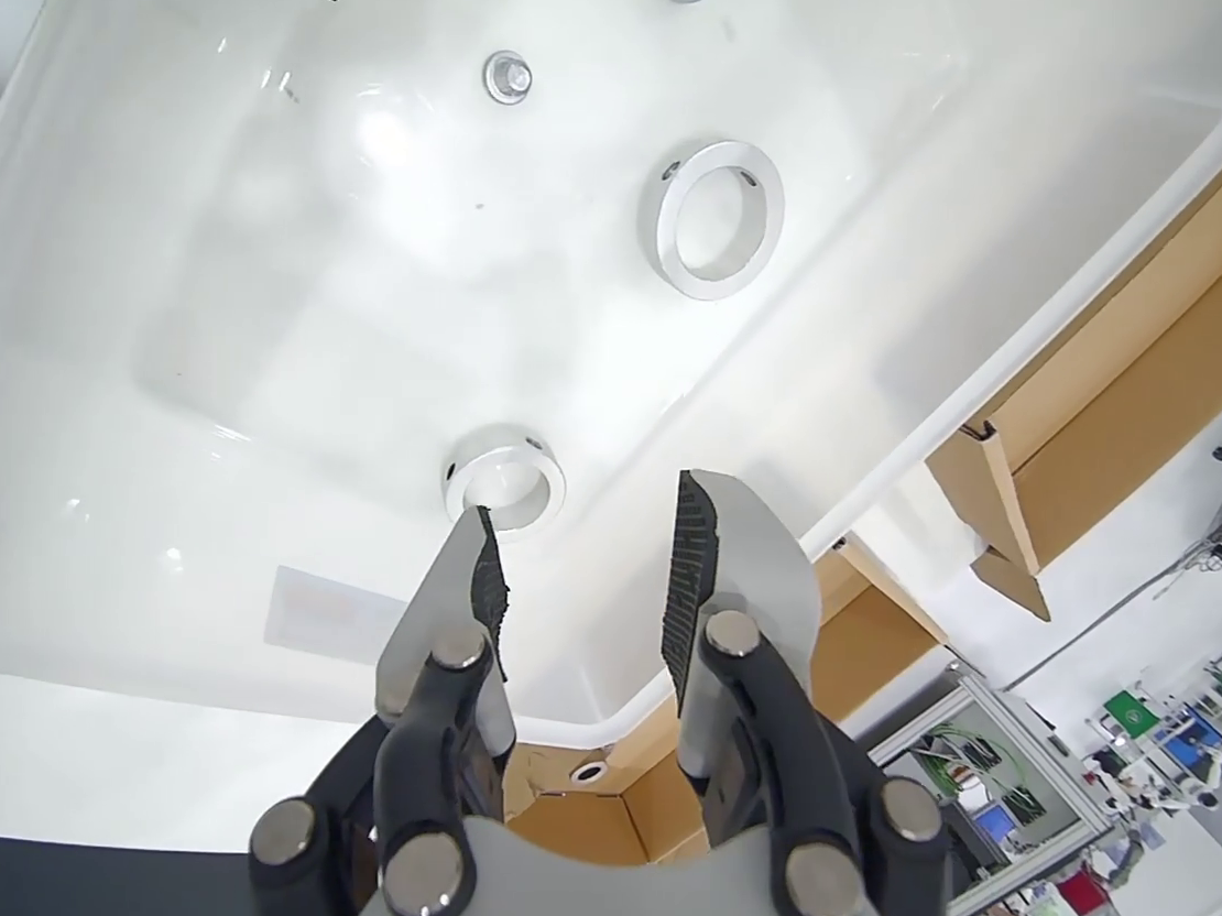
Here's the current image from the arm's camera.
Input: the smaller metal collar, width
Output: It's about 4.8 cm across.
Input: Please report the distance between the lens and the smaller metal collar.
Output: Around 23.1 cm.
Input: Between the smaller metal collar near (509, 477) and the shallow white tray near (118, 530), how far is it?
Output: 14.0 cm
